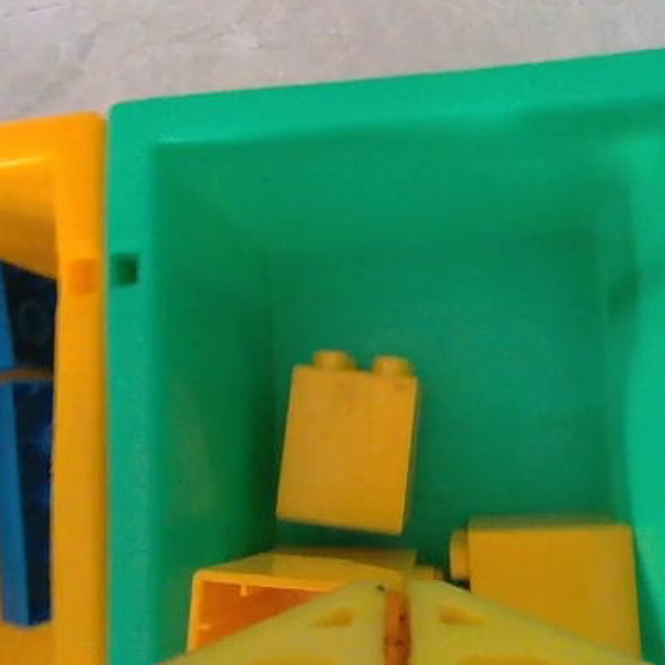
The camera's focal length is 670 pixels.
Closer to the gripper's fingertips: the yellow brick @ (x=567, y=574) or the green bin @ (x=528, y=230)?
the yellow brick

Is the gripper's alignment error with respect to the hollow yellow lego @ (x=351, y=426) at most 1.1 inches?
yes

